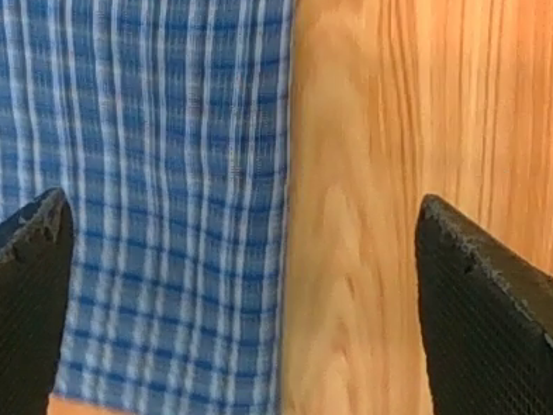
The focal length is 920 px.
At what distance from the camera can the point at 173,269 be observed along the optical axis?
0.651 ft

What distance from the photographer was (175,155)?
0.625 feet

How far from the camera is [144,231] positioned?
0.20 metres

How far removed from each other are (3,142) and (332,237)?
0.245 ft

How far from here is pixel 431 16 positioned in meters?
0.17

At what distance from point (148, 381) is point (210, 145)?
2.27 inches

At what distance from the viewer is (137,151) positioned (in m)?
0.19

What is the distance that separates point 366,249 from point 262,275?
2.3 cm

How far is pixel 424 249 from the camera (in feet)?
0.46

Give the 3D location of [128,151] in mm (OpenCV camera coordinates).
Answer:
(-31, -12, 193)

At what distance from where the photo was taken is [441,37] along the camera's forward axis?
17.4 centimetres

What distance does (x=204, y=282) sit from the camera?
0.20 meters

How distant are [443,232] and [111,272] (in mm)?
96

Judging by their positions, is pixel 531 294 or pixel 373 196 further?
pixel 373 196

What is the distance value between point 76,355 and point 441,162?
9.4 cm

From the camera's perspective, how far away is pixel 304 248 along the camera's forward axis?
194 mm

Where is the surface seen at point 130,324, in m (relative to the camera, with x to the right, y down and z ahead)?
(-0.033, 0.025, 0.205)

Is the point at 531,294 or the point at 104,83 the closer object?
the point at 531,294

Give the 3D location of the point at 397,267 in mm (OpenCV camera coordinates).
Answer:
(24, 12, 190)

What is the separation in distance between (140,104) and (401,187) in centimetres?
5.6
